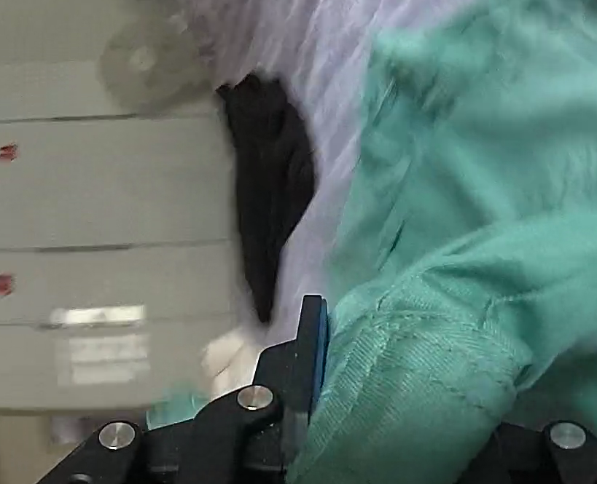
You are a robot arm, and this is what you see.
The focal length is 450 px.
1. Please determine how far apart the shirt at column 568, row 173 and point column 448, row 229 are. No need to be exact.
12 centimetres.
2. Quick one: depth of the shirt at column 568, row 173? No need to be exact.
21 centimetres.
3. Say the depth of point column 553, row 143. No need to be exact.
22 centimetres.
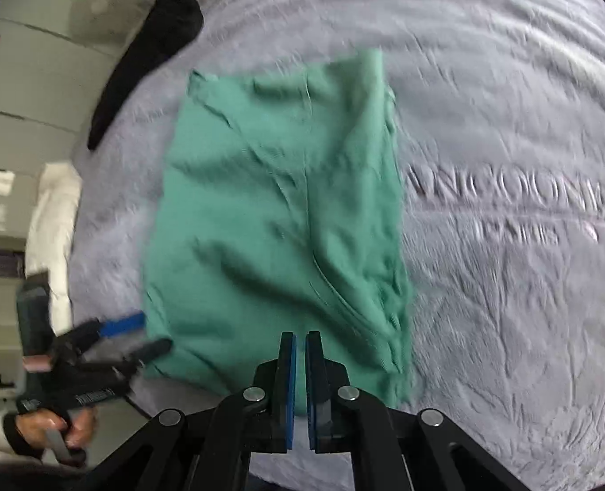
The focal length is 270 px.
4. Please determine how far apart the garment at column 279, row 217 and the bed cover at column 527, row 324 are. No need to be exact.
18 centimetres.
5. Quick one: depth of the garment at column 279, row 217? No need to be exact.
19 centimetres.
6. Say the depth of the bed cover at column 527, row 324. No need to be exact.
12 centimetres.
